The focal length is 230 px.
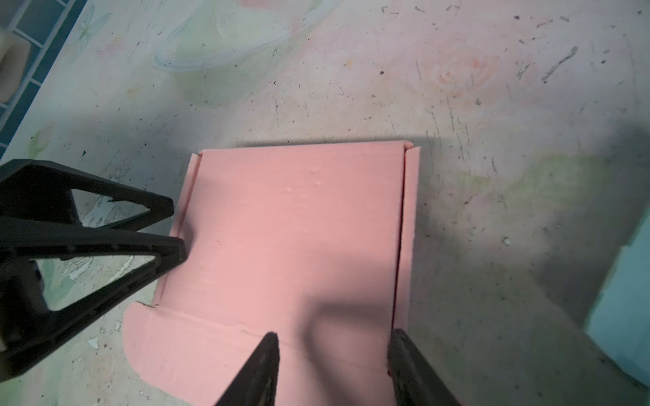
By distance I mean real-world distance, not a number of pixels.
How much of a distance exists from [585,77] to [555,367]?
6.18 inches

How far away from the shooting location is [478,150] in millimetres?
148

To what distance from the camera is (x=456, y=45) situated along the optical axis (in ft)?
0.561

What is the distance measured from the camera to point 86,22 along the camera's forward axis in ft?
1.354

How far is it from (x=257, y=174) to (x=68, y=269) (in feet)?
0.916

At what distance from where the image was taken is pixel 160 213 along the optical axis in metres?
0.195

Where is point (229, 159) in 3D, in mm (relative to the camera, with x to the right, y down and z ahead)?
(-69, -34, 156)

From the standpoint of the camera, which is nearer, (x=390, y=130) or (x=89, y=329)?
(x=390, y=130)

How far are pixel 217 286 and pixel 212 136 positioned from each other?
160 mm

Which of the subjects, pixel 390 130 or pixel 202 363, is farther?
pixel 390 130

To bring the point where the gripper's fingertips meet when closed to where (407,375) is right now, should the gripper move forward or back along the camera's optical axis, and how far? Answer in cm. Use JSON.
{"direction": "back", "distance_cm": 2.2}

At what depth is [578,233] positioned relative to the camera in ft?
0.398

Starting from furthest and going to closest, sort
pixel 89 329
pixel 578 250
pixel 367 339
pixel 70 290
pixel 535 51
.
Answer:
pixel 70 290
pixel 89 329
pixel 535 51
pixel 578 250
pixel 367 339

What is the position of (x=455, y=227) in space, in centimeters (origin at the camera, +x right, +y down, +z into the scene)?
(7.7, 0.9, 14.0)

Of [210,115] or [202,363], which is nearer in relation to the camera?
[202,363]

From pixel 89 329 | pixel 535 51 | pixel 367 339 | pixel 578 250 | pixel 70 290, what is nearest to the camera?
pixel 367 339

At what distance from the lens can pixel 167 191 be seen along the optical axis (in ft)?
0.763

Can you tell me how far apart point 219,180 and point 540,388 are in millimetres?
207

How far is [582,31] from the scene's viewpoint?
5.74 inches

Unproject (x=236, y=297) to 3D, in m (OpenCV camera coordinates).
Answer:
(-0.051, 0.044, 0.124)

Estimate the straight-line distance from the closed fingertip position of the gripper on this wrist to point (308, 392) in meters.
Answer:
0.027

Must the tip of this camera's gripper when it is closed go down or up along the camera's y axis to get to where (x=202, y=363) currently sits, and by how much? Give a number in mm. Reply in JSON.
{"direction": "down", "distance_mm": 25}

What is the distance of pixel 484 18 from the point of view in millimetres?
169

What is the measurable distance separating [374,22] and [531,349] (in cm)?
24.5

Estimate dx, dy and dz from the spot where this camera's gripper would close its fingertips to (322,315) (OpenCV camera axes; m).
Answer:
(-0.003, -0.005, 0.014)

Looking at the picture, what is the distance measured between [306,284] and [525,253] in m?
0.121

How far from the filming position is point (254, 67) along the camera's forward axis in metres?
0.237
